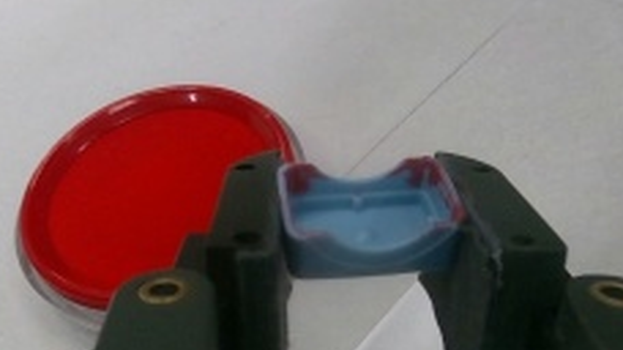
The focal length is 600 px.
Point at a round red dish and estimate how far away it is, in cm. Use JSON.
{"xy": [127, 184], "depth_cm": 16.3}
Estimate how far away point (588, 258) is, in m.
0.146
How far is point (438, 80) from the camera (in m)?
0.189
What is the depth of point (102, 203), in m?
0.161
